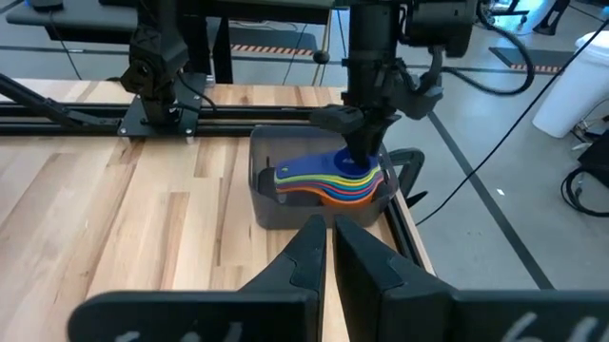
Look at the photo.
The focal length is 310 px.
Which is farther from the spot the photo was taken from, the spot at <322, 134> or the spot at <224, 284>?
spot at <322, 134>
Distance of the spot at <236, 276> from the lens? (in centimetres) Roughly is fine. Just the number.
38
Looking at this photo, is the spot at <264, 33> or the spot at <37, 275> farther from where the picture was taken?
spot at <264, 33>
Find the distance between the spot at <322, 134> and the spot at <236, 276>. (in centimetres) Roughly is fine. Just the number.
24
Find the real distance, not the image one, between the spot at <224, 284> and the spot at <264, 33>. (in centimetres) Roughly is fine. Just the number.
290
